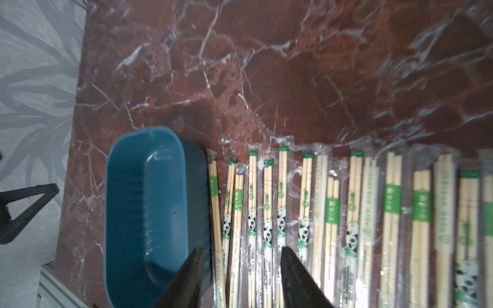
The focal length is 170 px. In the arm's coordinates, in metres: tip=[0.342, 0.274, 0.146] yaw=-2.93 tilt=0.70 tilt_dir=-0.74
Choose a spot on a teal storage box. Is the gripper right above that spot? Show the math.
Teal storage box: at (156, 217)
Where the gripper would land: (290, 207)
Gap right in the image ≈ -0.231 m
Gap up in the image ≈ -0.035 m
Image right, in the arm's axes = (cos(yaw), sin(yaw)) = (cos(-2.93), sin(-2.93)) = (-0.978, -0.210)
Image up, in the arm's axes = (-sin(yaw), cos(yaw)) = (0.210, -0.978)
Move = gap right × image right + gap up × image up = -0.231 × (-0.978, -0.210) + (-0.035) × (0.210, -0.978) = (0.219, 0.083) m
Target = tip + move = (0.342, 0.274) + (0.219, 0.083) = (0.561, 0.357) m
Length of the move = √(0.219² + 0.083²) = 0.234 m
Lined up (within 0.02 m)? 0.234 ≥ 0.02, so no
